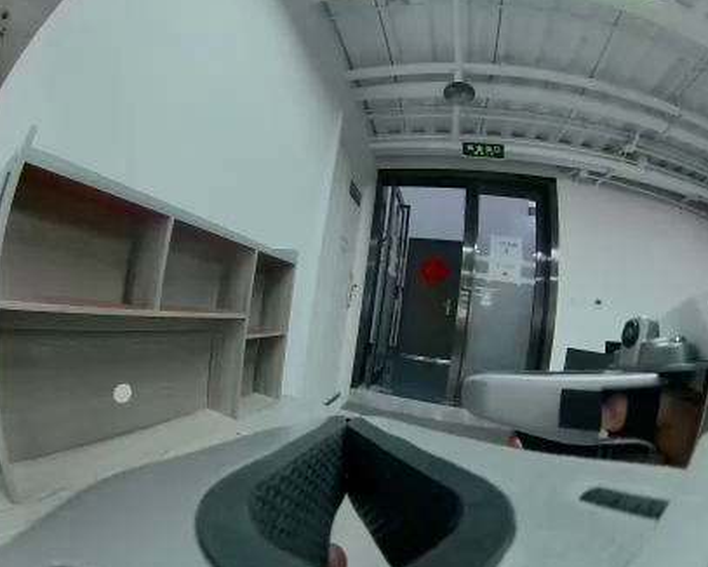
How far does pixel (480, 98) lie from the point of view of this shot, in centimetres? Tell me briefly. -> In this image, the depth of pixel (480, 98) is roughly 181.8 cm.
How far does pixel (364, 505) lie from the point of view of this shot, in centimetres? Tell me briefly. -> In this image, the depth of pixel (364, 505) is roughly 8.6 cm.
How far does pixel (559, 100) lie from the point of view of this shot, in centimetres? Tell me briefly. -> In this image, the depth of pixel (559, 100) is roughly 145.8 cm.
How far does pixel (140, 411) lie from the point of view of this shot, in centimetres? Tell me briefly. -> In this image, the depth of pixel (140, 411) is roughly 52.4 cm.
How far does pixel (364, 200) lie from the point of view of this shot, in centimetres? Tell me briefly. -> In this image, the depth of pixel (364, 200) is roughly 245.6 cm.
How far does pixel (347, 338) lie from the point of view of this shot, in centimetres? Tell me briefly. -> In this image, the depth of pixel (347, 338) is roughly 243.8 cm.
